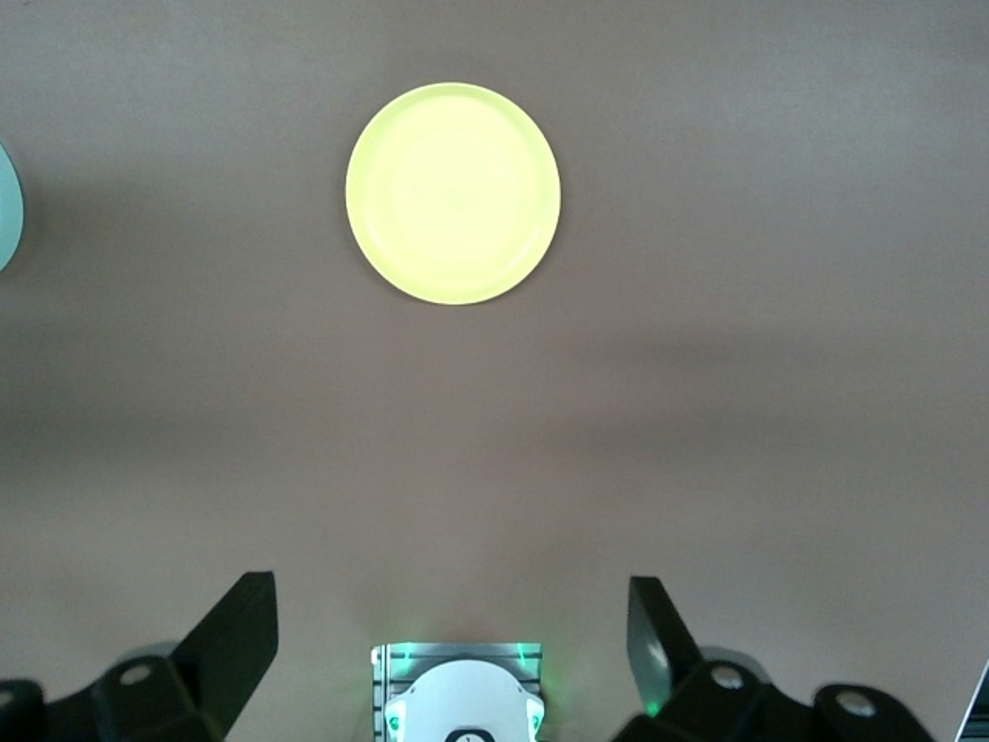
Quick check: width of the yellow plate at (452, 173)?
18.4 centimetres

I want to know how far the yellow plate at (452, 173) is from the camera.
52.0 centimetres

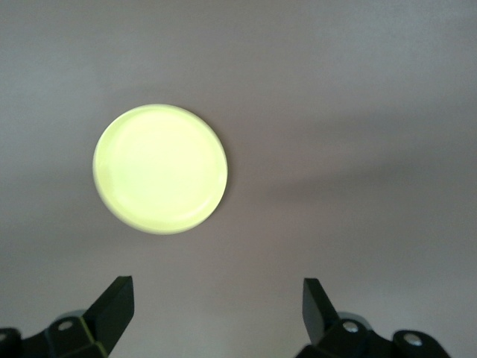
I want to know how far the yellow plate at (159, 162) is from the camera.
41.1 centimetres

